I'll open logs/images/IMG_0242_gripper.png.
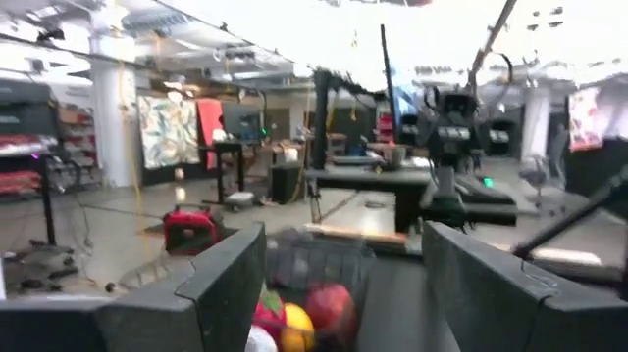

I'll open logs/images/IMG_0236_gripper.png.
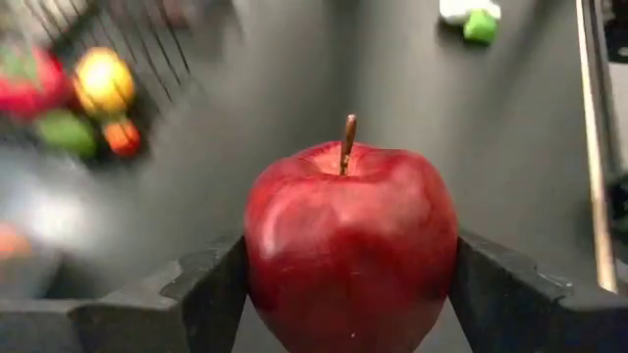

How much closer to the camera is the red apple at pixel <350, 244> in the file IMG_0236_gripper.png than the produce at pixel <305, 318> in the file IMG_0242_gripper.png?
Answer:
37.2 cm
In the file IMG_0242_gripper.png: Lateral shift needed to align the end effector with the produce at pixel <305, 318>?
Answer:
left: 2.7 cm
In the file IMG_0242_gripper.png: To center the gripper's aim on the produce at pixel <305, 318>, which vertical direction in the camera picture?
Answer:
down
